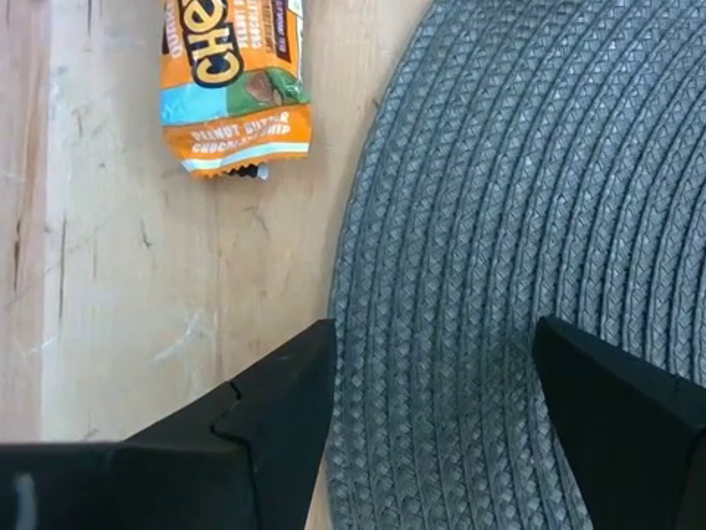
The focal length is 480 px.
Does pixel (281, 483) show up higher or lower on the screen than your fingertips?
lower

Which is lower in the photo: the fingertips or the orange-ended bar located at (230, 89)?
the fingertips

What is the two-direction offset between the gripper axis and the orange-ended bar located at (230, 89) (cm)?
left: 5.0 centimetres and up: 5.4 centimetres

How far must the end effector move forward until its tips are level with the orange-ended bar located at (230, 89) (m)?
approximately 0.021 metres

